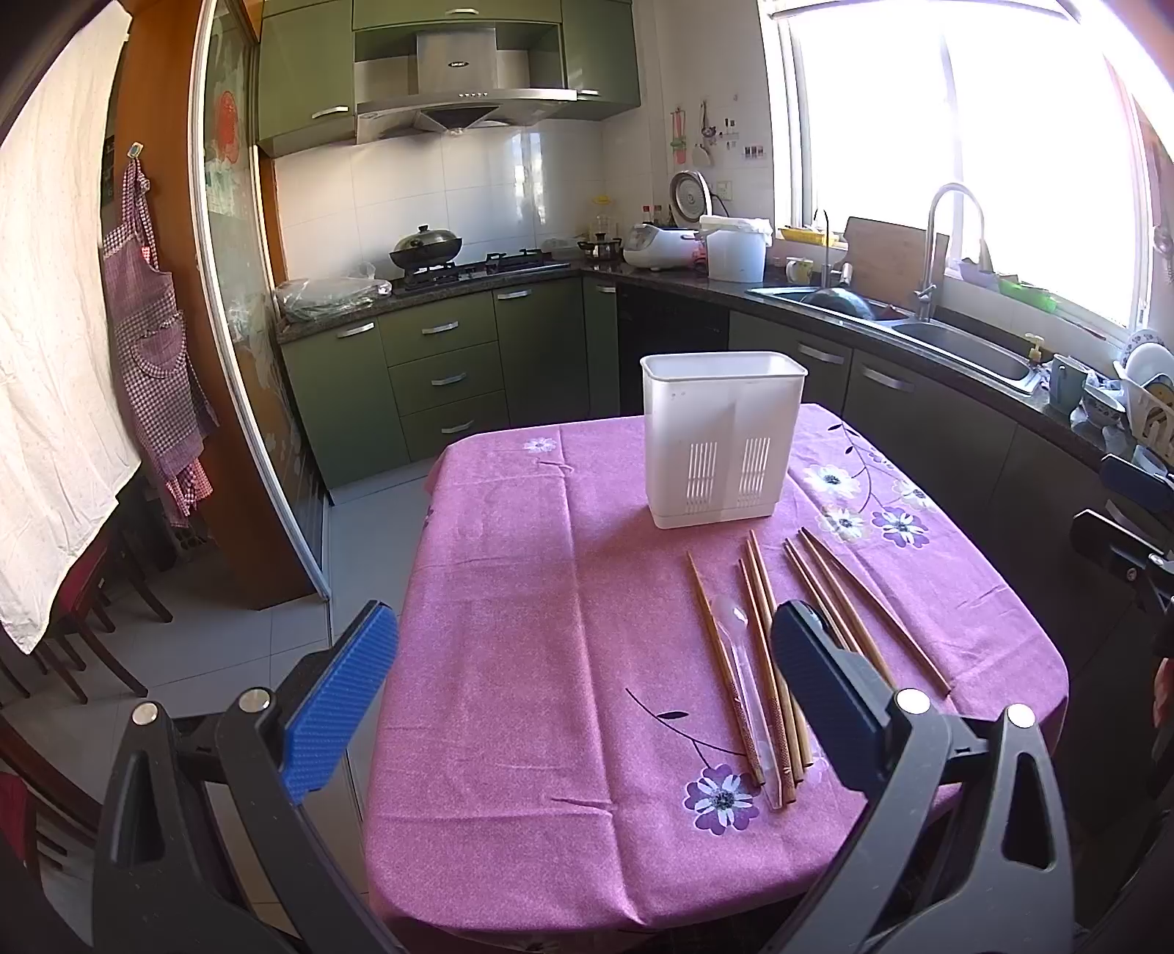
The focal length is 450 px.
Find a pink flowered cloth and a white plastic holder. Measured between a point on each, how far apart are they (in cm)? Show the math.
Pink flowered cloth: at (560, 770), depth ≈ 24.3 cm
White plastic holder: at (723, 412), depth ≈ 36.6 cm
Gap across the image ≈ 27.5 cm
Depth gap = 36.6 − 24.3 = 12.3 cm
Distance = √(gap across the image² + depth gap²) = √(27.5² + 12.3²) = 30.1 cm
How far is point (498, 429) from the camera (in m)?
2.004
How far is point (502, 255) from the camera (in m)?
1.911
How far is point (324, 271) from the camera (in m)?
1.723
